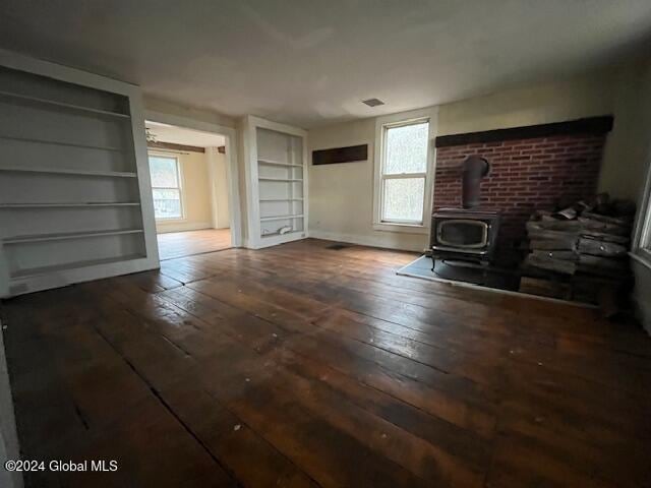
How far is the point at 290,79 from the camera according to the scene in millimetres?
3279

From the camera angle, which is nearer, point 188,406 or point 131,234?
point 188,406

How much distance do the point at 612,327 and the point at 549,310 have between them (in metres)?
0.39

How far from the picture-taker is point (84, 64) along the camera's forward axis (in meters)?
2.88

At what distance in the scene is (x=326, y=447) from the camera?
3.67 feet

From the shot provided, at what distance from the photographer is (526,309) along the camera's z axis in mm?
2430

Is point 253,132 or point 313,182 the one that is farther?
point 313,182

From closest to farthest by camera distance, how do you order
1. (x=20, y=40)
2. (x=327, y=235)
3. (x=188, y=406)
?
(x=188, y=406), (x=20, y=40), (x=327, y=235)

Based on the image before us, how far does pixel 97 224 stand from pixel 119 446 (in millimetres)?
3347

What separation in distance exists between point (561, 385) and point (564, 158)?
311 cm

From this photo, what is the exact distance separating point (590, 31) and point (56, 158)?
5372mm

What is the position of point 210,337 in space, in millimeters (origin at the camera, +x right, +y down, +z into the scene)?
(-821, 662, 1974)

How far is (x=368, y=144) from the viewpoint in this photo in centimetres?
504

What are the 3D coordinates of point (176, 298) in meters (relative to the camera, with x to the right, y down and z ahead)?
(-1.45, 0.53, 2.70)

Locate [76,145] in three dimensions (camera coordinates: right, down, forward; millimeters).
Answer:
(-2900, -1144, 3234)

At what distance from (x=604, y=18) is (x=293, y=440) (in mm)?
3585

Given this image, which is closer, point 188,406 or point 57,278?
point 188,406

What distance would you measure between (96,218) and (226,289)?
2101 mm

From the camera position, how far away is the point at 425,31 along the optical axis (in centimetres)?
229

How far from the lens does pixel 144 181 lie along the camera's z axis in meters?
3.60

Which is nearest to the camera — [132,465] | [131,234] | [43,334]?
[132,465]

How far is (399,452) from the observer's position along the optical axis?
1090mm

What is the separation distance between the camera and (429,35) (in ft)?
7.72
